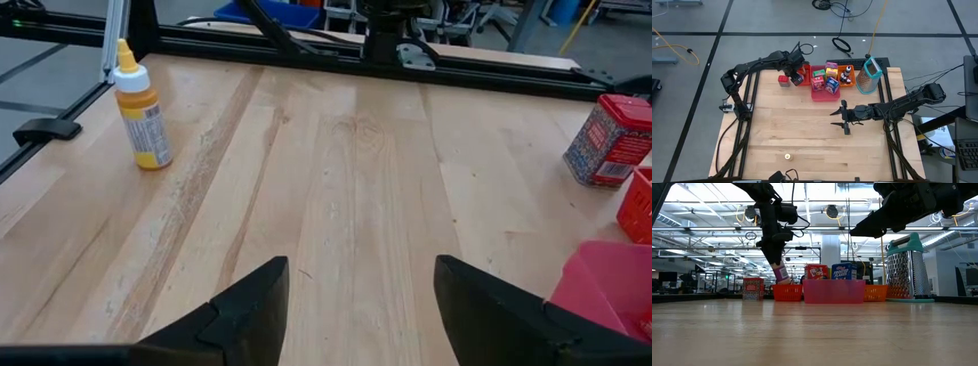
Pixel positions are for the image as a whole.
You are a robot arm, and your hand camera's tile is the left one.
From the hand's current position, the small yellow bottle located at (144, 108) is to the left.
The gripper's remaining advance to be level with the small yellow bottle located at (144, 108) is 0.237m.
